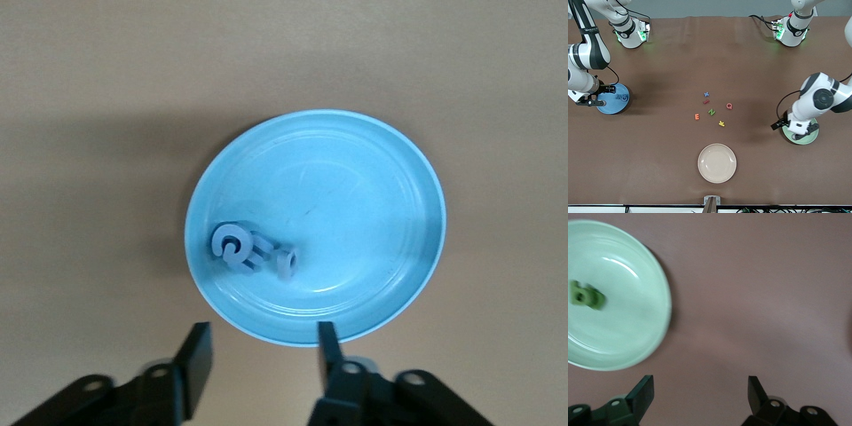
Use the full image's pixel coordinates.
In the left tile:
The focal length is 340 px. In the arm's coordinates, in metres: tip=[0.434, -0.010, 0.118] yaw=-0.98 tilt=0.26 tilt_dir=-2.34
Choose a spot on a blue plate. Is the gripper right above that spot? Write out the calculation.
Blue plate: at (390, 204)
Spot straight below the gripper: (262, 240)
Gap right in the picture ≈ 0.099 m
Gap up in the picture ≈ 0.026 m
Picture right, in the arm's axes = (cos(yaw), sin(yaw)) = (cos(-0.98), sin(-0.98)) = (0.557, -0.830)
Picture up, in the arm's axes = (-sin(yaw), cos(yaw)) = (0.830, 0.557)
Move = gap right × picture right + gap up × picture up = 0.099 × (0.557, -0.830) + 0.026 × (0.830, 0.557) = (0.077, -0.068) m
New position = tip + move = (0.434, -0.010) + (0.077, -0.068) = (0.511, -0.078) m
Distance to move = √(0.077² + (-0.068)²) = 0.103 m
Lined up (within 0.02 m)? 0.103 ≥ 0.02, so no
